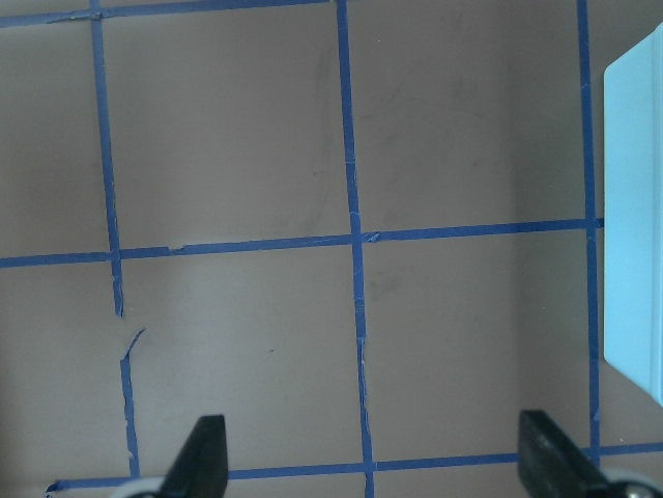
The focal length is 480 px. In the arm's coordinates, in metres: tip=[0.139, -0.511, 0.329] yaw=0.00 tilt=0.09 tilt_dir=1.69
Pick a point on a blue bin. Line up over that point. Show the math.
Blue bin: at (634, 206)
Going straight down, the gripper lands at: (350, 303)
Gap right in the picture ~ 0.254 m
Gap up in the picture ~ 0.090 m
Picture right, in the arm's axes = (cos(yaw), sin(yaw)) = (cos(0.00), sin(0.00)) = (1.000, 0.000)
Picture up, in the arm's axes = (-sin(yaw), cos(yaw)) = (0.000, 1.000)
Move = gap right * picture right + gap up * picture up = 0.254 * (1.000, 0.000) + 0.090 * (0.000, 1.000) = (0.254, 0.090) m
New position = tip + move = (0.139, -0.511) + (0.254, 0.090) = (0.393, -0.421) m
Length of the move = sqrt(0.254**2 + 0.090**2) = 0.269 m
Lined up before moving (within 0.02 m)? 0.269 >= 0.02, so no
